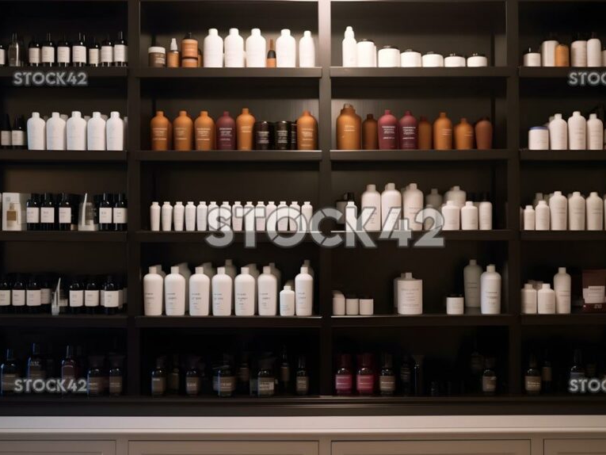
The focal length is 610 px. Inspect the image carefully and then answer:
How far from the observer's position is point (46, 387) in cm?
282

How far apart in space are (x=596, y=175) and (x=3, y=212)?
283 centimetres

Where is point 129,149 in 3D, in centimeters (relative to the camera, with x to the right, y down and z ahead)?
(-77, -35, 275)

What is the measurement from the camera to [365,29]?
9.97 feet

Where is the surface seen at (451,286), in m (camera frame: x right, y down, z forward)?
(0.74, 0.29, 3.02)

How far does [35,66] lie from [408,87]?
1745 millimetres

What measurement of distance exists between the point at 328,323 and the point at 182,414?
0.75 metres

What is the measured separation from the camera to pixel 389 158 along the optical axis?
2.70 metres

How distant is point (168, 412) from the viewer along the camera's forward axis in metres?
2.71

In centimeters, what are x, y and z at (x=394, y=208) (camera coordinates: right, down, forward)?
(42, -9, 276)

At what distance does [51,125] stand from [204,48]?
0.77m

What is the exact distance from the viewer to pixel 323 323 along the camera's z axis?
8.88 feet

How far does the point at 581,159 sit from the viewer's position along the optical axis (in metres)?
2.70

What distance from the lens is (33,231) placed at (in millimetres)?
2783

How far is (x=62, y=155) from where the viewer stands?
2773 mm

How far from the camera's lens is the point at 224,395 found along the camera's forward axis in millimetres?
2745

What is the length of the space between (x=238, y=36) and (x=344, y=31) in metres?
0.56

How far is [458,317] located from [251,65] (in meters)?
1.47
